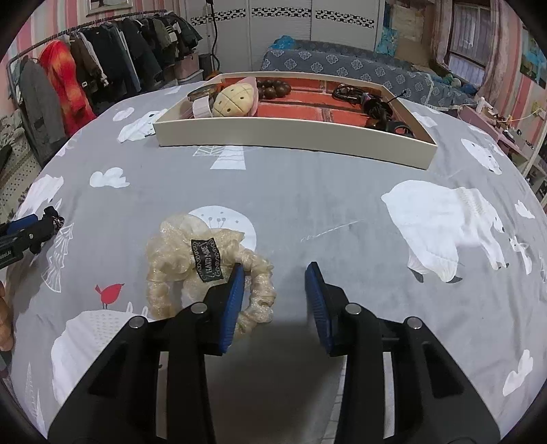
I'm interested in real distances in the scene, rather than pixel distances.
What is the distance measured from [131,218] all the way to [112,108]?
47.2cm

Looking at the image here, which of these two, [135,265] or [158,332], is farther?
[135,265]

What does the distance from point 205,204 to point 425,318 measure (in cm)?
18.4

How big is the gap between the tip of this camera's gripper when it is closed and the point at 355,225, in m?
0.070

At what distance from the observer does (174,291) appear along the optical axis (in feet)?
0.342

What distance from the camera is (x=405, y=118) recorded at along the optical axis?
0.241m

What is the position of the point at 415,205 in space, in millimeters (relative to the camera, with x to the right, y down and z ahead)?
(130, -11, 161)

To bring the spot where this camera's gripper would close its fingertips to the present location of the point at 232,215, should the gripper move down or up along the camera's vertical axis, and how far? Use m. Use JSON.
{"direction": "up", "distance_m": 0.038}

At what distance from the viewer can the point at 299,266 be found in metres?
0.130

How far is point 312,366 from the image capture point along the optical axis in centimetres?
9.0

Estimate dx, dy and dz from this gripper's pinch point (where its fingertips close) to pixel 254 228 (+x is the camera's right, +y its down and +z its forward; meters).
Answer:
(-0.015, -0.028, 0.021)

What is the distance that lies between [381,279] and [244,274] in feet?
0.284

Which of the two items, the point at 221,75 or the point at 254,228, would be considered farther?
the point at 221,75

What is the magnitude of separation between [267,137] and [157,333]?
0.644 ft

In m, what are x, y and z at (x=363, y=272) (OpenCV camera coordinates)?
(0.059, 0.035, 0.125)

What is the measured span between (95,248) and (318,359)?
192 millimetres

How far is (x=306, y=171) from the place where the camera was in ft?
0.618

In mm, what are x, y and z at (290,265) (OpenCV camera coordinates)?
(11, 30, 131)

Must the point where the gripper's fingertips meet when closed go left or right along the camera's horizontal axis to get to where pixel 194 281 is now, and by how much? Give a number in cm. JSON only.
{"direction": "left", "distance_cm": 4.3}

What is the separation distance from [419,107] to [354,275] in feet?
1.449

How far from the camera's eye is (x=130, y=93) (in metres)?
1.171

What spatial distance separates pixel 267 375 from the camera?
88 mm

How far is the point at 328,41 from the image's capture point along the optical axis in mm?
2279

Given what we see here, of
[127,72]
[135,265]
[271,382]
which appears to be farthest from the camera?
[127,72]

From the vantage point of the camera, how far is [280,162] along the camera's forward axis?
19.8cm

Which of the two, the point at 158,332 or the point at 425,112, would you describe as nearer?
the point at 158,332

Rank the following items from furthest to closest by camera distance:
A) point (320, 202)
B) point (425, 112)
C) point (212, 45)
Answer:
point (212, 45)
point (425, 112)
point (320, 202)
